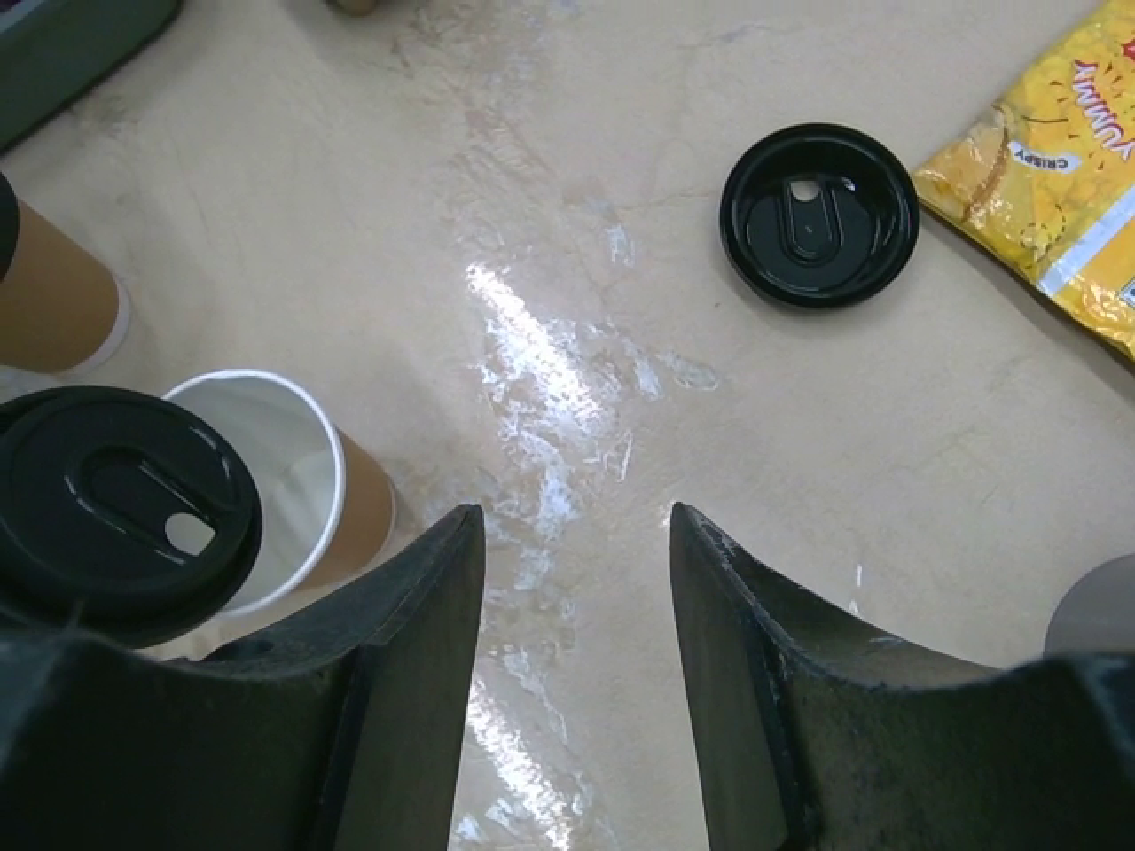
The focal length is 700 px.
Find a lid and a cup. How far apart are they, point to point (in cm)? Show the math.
Lid: at (821, 202), depth ≈ 33.6 cm
Cup: at (270, 408), depth ≈ 28.0 cm
Difference across the image ≈ 26.2 cm
Depth difference = 33.6 - 28.0 = 5.6 cm
Total distance = sqrt(difference across the image^2 + depth difference^2) = sqrt(26.2^2 + 5.6^2) = 26.8 cm
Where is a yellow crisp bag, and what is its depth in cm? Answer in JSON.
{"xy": [1038, 181], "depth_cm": 31.1}
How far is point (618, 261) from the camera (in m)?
0.348
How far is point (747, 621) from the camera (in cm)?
8.4
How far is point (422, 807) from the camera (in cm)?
9.3
